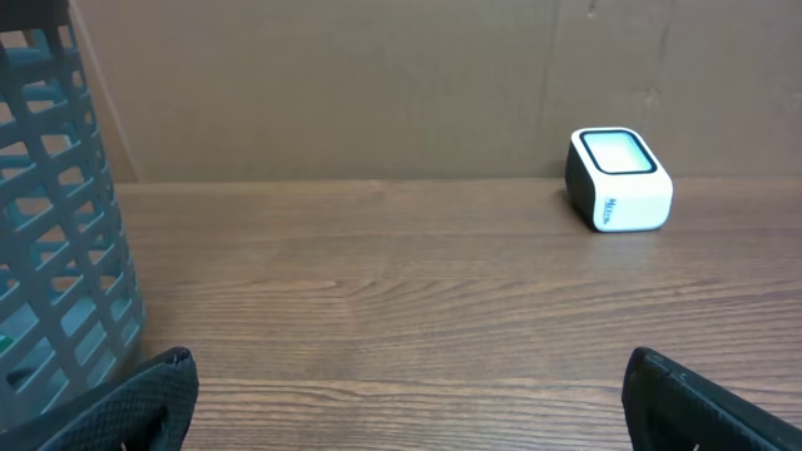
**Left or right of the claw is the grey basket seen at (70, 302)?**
left

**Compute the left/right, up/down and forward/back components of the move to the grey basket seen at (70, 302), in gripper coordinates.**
Left by 18.4 cm, down by 6.4 cm and forward by 11.2 cm

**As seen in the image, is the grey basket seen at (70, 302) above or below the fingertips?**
Above

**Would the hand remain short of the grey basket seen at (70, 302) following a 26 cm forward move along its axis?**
No

